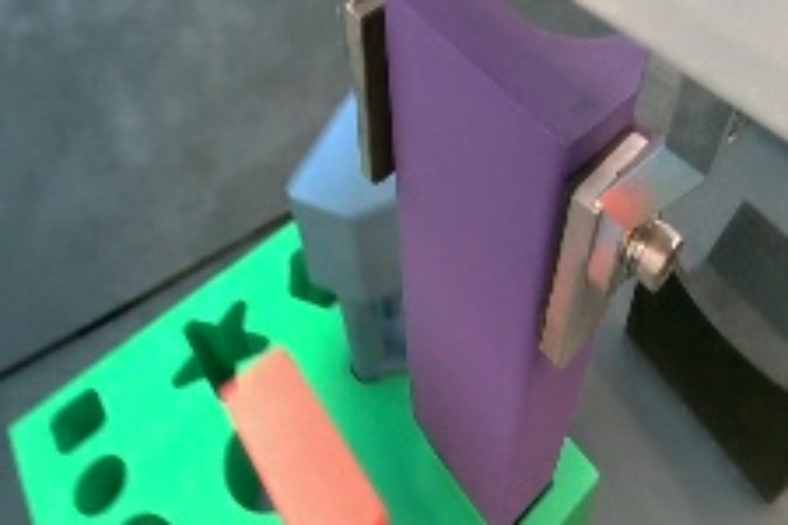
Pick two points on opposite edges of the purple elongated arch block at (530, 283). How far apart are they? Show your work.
Physical size ~ 16.1 cm
Edges: (512, 12), (544, 487)
Size in the image = sqrt((544 - 512)**2 + (487 - 12)**2) = 476 px
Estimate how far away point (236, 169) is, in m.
0.42
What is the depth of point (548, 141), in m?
0.11
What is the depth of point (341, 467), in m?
0.17
